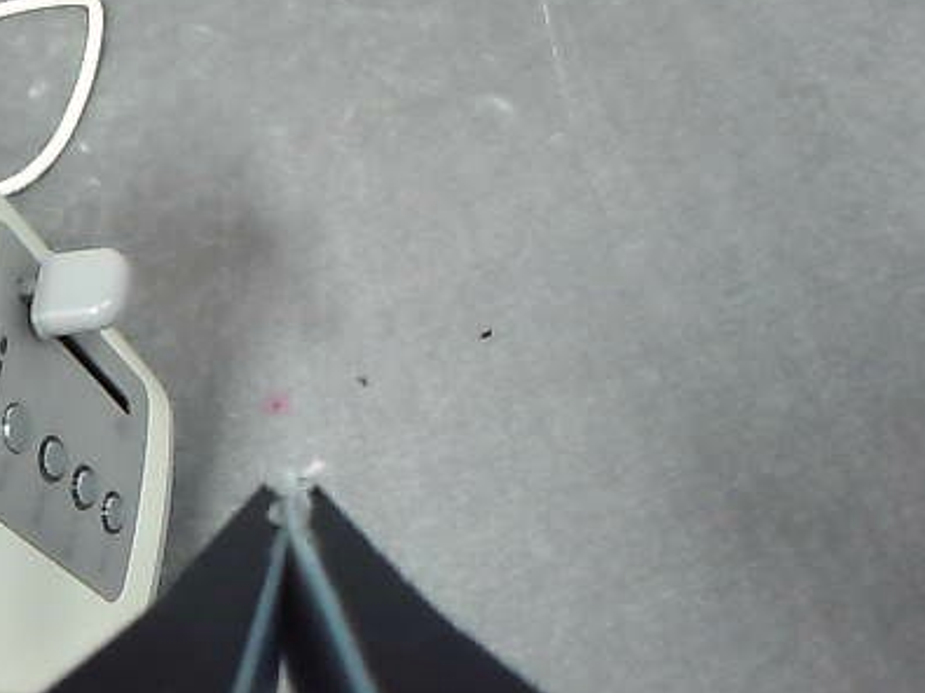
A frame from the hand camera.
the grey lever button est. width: 1 inch
